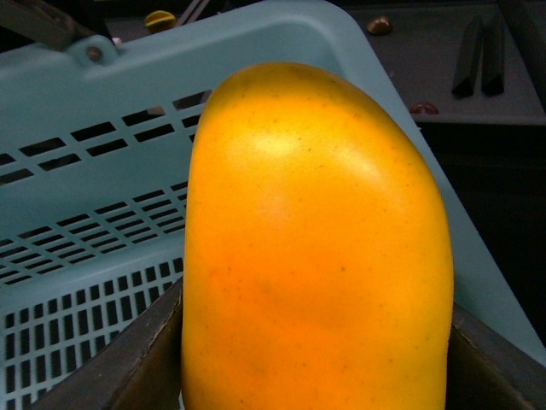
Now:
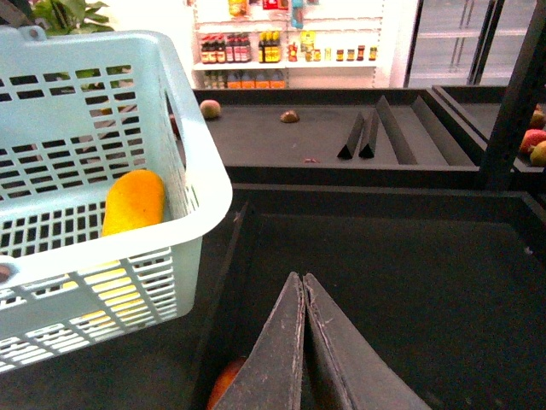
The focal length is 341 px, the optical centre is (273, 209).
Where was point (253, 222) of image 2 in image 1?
hidden
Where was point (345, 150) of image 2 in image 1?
[465, 84]
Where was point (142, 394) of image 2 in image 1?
out of view
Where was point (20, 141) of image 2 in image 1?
[98, 204]
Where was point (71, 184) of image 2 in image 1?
[166, 228]
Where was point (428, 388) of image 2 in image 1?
out of view
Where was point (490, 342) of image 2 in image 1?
out of view
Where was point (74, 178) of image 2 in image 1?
[171, 226]
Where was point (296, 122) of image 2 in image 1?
[389, 34]
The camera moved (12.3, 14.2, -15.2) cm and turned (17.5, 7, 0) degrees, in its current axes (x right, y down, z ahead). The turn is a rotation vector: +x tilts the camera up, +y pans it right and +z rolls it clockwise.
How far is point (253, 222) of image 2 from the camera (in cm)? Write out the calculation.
In image 1: hidden, so can't triangulate
Estimated depth ≈ 78.4 cm
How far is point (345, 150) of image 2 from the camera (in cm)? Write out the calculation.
In image 1: (465, 84)
Lens distortion: small
Without the rotation = (465, 84) rotated by (-17.5, -7, 0) degrees = (404, 197)
Disparity in x = 404 - 345 = 59 px
Pixels from centre = 404 - 273 = 131 px
Depth = (focal length × move right - pixels from centre × move ahead) / disparity = (341 × 12.3 - 131 × (-15.2)) / 59 = (4194.3 - (-1991.2)) / 59 = 6185.5 / 59 = 104.8 cm
